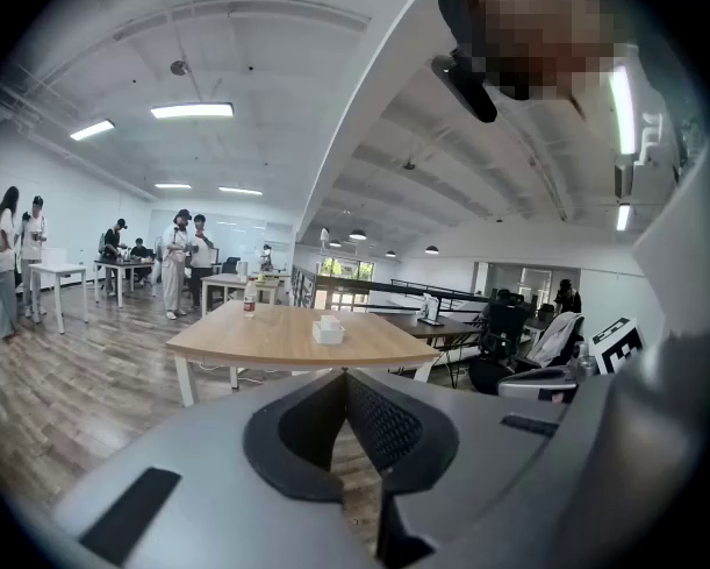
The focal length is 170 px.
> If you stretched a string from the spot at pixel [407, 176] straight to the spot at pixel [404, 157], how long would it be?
about 0.52 meters
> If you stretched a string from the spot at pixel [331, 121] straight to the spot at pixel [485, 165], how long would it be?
about 3.01 meters
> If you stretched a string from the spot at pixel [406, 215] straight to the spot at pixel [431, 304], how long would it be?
about 4.98 meters
